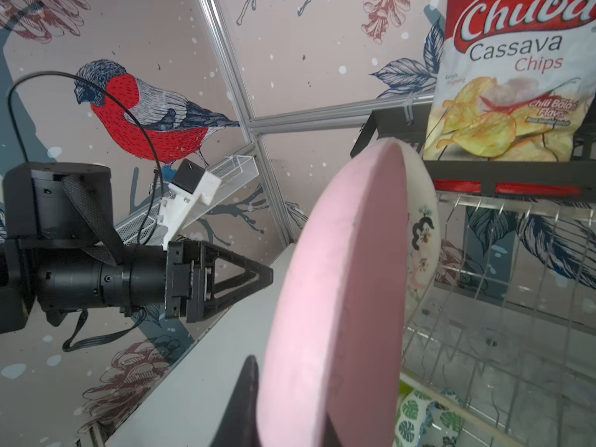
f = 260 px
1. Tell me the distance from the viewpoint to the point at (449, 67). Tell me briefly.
About 38.6 cm from the camera.
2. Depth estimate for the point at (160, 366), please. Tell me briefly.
The depth is 70.2 cm.
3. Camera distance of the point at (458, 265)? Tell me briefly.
Depth: 65.5 cm.
